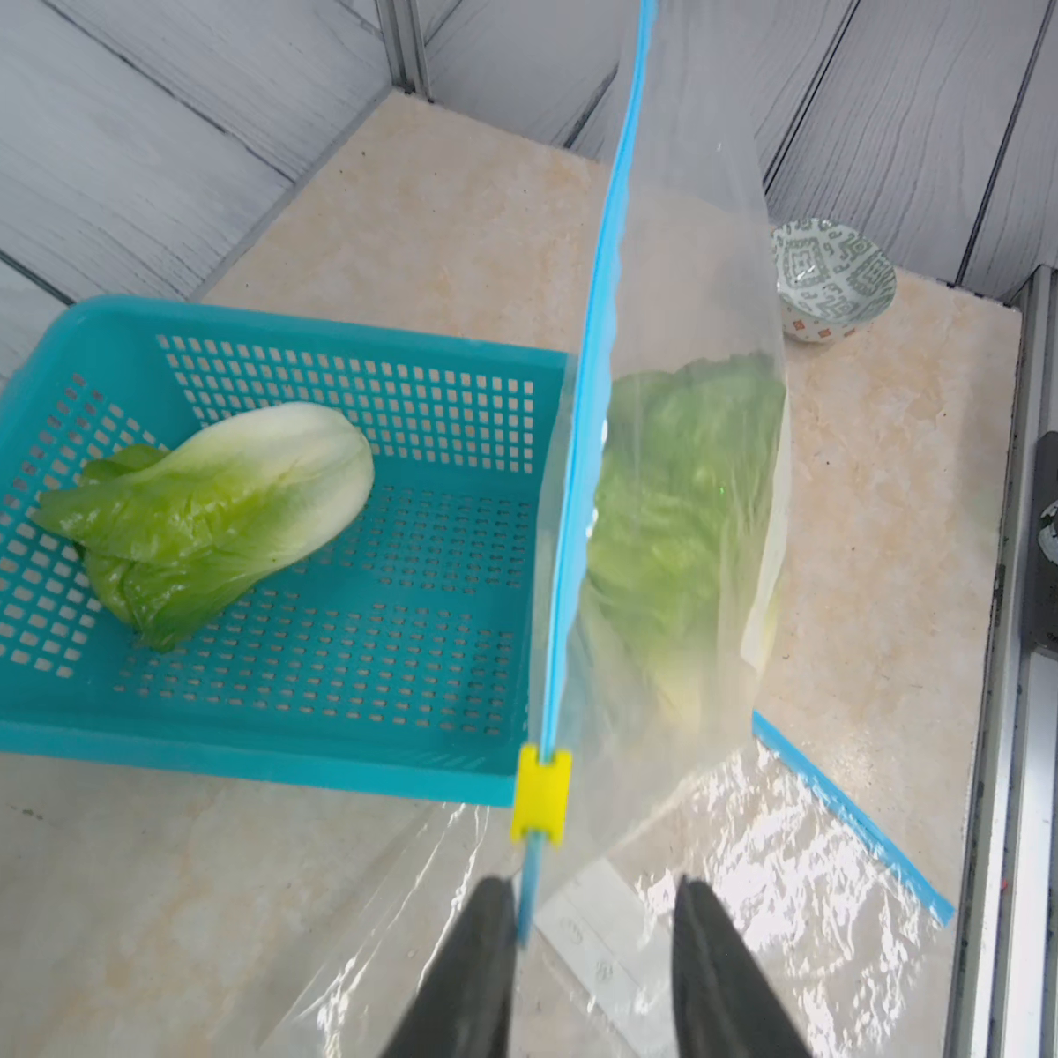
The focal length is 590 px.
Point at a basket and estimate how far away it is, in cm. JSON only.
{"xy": [353, 681], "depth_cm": 37.5}
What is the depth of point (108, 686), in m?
0.361
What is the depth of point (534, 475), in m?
0.435
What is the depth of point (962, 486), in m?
0.487
